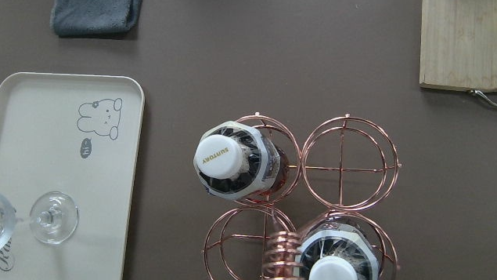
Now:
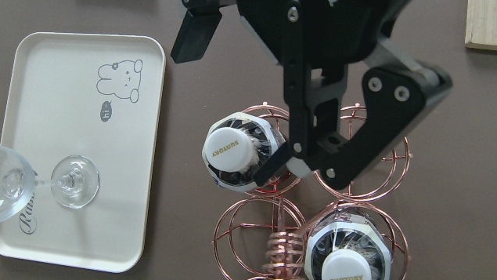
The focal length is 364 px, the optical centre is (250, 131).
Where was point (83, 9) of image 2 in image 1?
[65, 50]
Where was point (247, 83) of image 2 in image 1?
[222, 120]
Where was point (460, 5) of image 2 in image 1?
[414, 49]
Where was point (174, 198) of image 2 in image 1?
[153, 231]
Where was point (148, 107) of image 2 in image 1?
[127, 143]
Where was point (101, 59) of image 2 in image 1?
[82, 98]
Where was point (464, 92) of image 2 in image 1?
[420, 127]
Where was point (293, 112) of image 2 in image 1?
moved
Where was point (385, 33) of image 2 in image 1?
moved
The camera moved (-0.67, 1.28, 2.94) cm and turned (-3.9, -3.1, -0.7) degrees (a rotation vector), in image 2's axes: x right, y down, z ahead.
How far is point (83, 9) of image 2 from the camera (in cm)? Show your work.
Same point in image 1: (65, 50)
Lens distortion: small
With the camera's turn undone = (65, 50) rotated by (3.9, 3.1, 0.7) degrees = (87, 24)
Parallax in y = 24 − 9 = 15 px
Pixels from centre = 24 − 131 = -107 px
Depth = (focal length × move down − pixels from centre × move ahead) ÷ parallax = (364 × 1.28 − (-107) × 2.94) ÷ 15 = (465.92 − (-314.58)) ÷ 15 = 780.5 ÷ 15 = 52.0 cm
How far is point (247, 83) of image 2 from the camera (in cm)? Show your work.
Same point in image 1: (222, 120)
Lens distortion: small
With the camera's turn undone = (222, 120) rotated by (3.9, 3.1, 0.7) degrees = (242, 95)
Parallax in y = 95 − 83 = 12 px
Pixels from centre = 95 − 131 = -36 px
Depth = (focal length × move down − pixels from centre × move ahead) ÷ parallax = (364 × 1.28 − (-36) × 2.94) ÷ 12 = (465.92 − (-105.84)) ÷ 12 = 571.76 ÷ 12 = 47.6 cm
